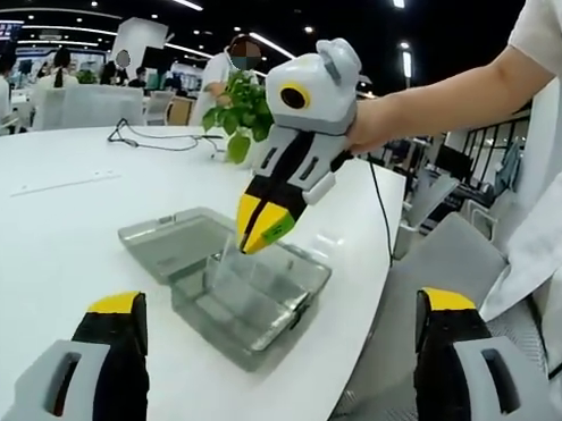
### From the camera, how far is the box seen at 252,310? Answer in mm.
255 millimetres

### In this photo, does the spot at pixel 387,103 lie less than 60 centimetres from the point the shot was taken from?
yep

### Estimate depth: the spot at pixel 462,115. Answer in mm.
217 millimetres

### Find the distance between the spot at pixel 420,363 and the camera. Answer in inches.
2.6 inches

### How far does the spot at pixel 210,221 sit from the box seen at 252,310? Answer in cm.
16.4 centimetres

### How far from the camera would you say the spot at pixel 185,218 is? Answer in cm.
34.6 centimetres

